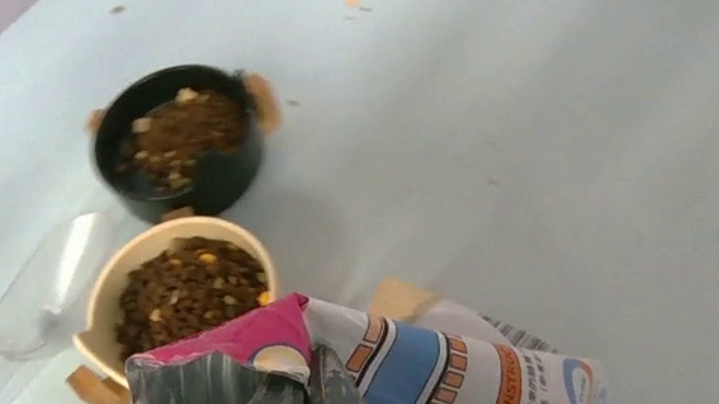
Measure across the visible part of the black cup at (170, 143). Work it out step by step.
Actual span ~ 13.4 cm
Endpoints: (92, 152), (260, 133)
Apparent span = sqrt((260 - 92)**2 + (152 - 133)**2) = 169 px
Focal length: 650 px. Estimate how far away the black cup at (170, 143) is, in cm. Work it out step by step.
Distance from the camera = focal length * actual span / apparent span = 650 * 13.4 / 169 = 51.5 cm
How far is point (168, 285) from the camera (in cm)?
43.8
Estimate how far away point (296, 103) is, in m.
0.55
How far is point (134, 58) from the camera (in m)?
0.62
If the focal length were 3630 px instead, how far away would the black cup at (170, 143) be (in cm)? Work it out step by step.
Distance from the camera = focal length * actual span / apparent span = 3630 * 13.4 / 169 = 287.8 cm
